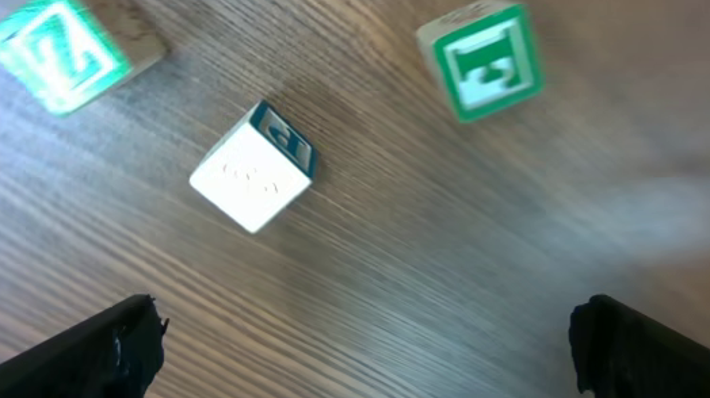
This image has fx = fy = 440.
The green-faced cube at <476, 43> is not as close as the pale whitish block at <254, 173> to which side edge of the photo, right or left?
left
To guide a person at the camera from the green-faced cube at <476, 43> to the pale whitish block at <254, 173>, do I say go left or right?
left
